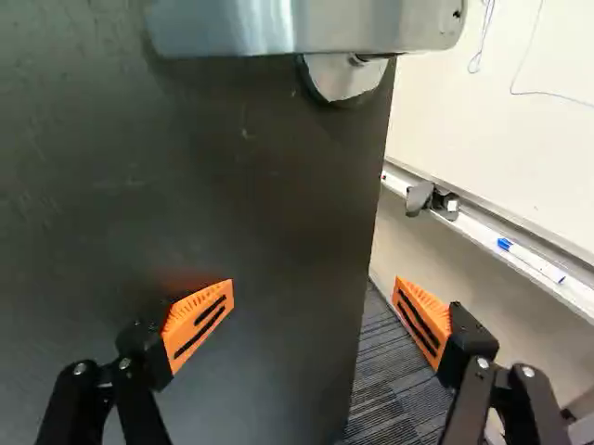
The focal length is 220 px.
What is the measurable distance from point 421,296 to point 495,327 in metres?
0.731

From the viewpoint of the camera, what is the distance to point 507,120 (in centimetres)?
42.0

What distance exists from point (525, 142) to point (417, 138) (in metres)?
0.281

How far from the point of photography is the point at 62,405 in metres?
0.080

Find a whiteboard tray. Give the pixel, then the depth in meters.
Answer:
(500,243), 0.447 meters

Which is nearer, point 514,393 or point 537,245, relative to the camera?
point 514,393

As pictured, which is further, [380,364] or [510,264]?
[380,364]

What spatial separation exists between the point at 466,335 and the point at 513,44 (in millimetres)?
559

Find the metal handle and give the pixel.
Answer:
(298,26)

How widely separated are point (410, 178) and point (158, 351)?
2.477 ft

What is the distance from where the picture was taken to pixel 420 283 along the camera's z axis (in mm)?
912

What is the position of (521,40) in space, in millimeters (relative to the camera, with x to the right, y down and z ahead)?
(381, -339, 368)

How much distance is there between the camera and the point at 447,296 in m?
0.793

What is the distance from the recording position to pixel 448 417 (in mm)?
83

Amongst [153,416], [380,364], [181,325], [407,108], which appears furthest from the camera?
[380,364]

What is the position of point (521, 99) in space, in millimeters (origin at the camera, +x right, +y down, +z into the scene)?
(395, -242, 390)

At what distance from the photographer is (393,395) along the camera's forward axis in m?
0.803

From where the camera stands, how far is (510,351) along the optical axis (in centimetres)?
60.6

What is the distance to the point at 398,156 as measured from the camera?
29.12 inches
